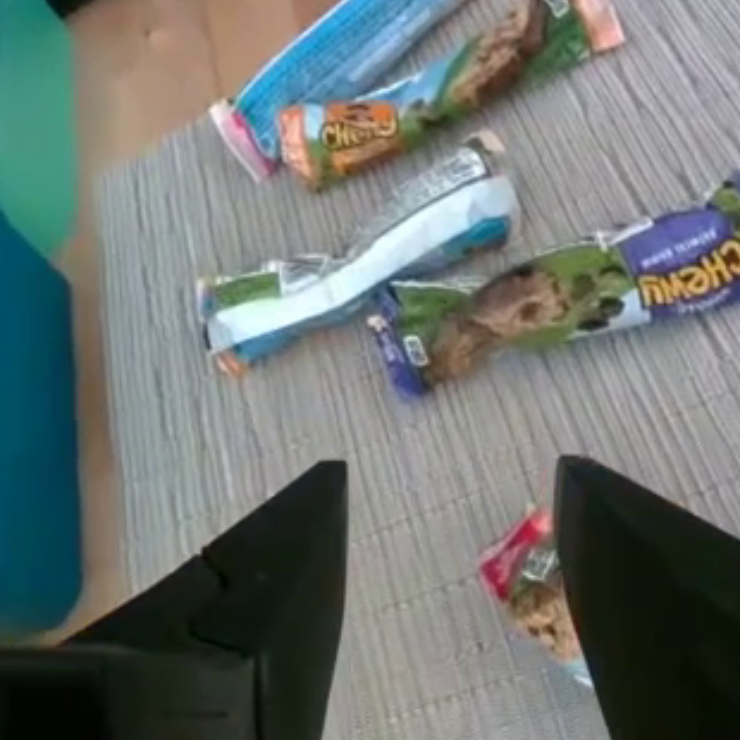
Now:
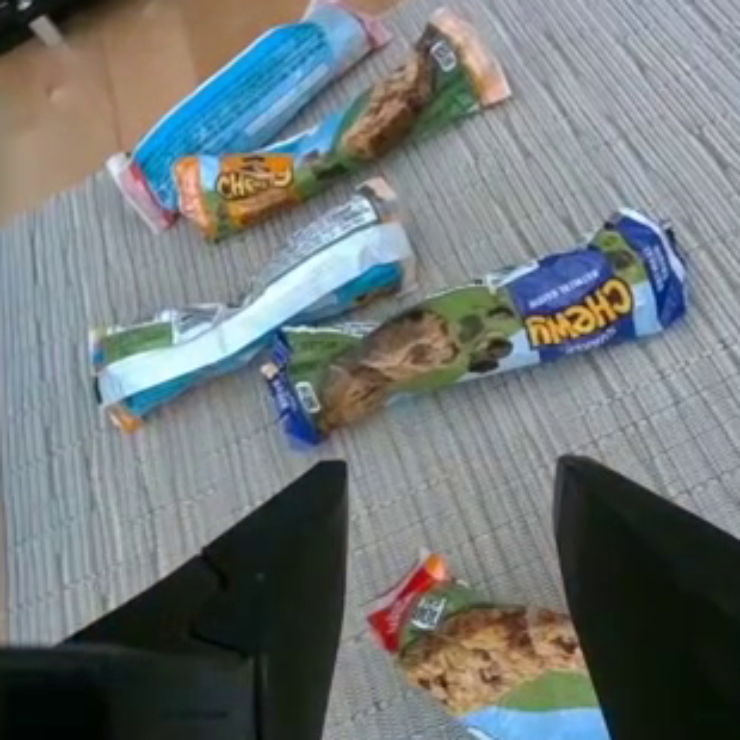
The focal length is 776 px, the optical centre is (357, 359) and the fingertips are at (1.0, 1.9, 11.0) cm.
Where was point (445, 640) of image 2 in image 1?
[553, 591]
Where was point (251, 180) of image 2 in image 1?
[356, 129]
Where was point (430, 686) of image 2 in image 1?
[539, 633]
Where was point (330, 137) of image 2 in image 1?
[436, 86]
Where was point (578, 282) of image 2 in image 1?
[694, 242]
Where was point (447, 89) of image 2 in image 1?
[558, 36]
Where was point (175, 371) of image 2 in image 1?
[282, 321]
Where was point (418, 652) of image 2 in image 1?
[529, 602]
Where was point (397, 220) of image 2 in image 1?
[505, 173]
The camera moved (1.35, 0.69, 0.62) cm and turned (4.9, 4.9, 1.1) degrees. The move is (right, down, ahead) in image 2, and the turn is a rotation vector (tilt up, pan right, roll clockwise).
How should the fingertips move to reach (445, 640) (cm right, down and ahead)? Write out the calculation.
In image 1: (553, 591)
Lens distortion: small
Without the rotation = (553, 591) rotated by (-4.9, -4.9, -1.1) degrees = (493, 657)
Shift in x = 493 - 445 = 48 px
Pixels from centre = 493 - 357 = 136 px
Depth = (focal length * move right - pixels from centre * move ahead) / shift = (776 * 1.35 - 136 * 0.62) / 48 = (1047.6 - 84.32) / 48 = 963.28 / 48 = 20.1 cm
Right of the camera = (x - centre x) * depth / focal length = (445 - 357) * 20.1 / 776 = 2.3 cm
Down from the camera = (y - centre y) * depth / focal length = (640 - 359) * 20.1 / 776 = 7.3 cm
Offset = (right, down, depth) - fingertips = (2.3, 7.3, 20.1) - (1.0, 1.9, 11.0) = (1.3, 5.4, 9.1) cm
Between the fingers? no
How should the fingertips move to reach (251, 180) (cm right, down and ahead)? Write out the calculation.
In image 1: (356, 129)
Lens distortion: small
Without the rotation = (356, 129) rotated by (-4.9, -4.9, -1.1) degrees = (286, 200)
Shift in x = 286 - 251 = 35 px
Pixels from centre = 286 - 357 = -71 px
Depth = (focal length * move right - pixels from centre * move ahead) / shift = (776 * 1.35 - (-71) * 0.62) / 35 = (1047.6 - (-44.02)) / 35 = 1091.62 / 35 = 31.2 cm
Right of the camera = (x - centre x) * depth / focal length = (251 - 357) * 31.2 / 776 = -4.3 cm
Down from the camera = (y - centre y) * depth / focal length = (180 - 359) * 31.2 / 776 = -7.2 cm
Offset = (right, down, depth) - fingertips = (-4.3, -7.2, 31.2) - (1.0, 1.9, 11.0) = (-5.3, -9.1, 20.2) cm
Between the fingers? no
